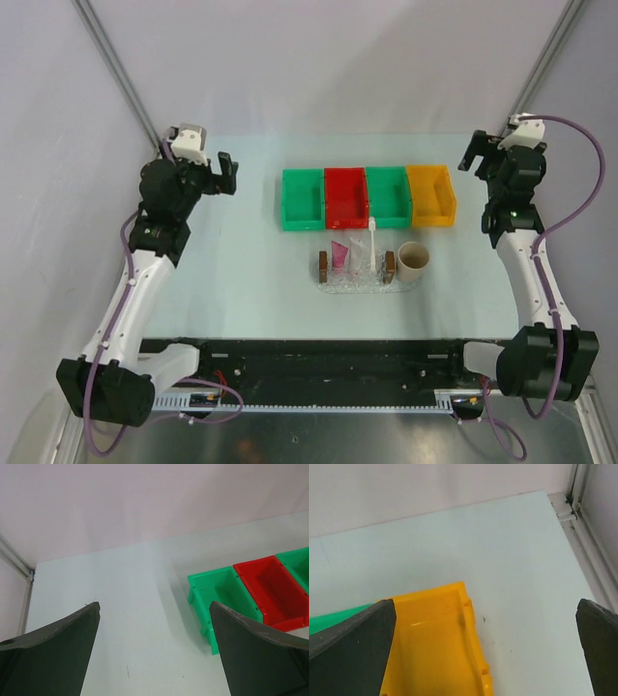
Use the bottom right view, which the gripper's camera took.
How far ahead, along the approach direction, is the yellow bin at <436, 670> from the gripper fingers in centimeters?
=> Approx. 8.7 cm
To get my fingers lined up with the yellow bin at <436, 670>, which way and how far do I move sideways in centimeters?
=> 7.0 cm to the left
